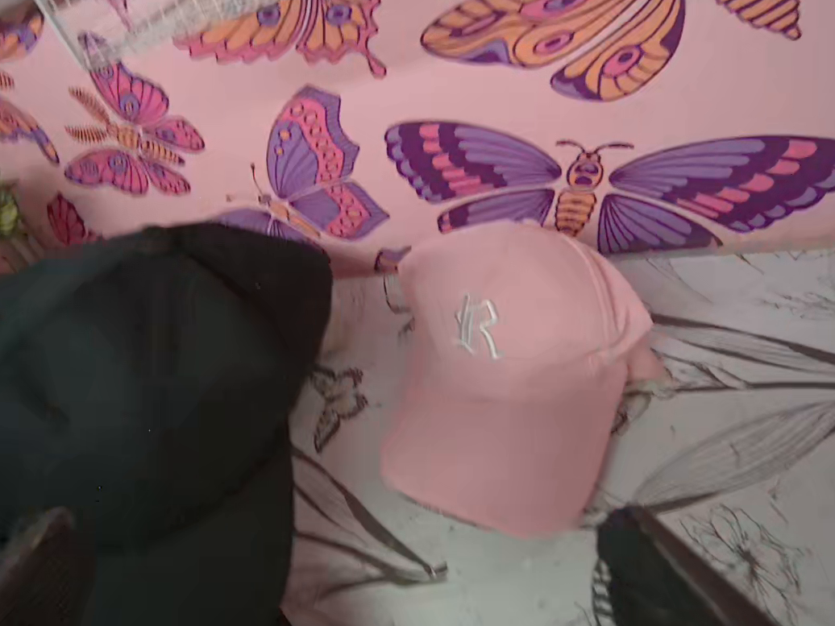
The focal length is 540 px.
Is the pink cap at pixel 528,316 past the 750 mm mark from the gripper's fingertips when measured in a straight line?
no

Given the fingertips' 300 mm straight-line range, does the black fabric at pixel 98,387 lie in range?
yes

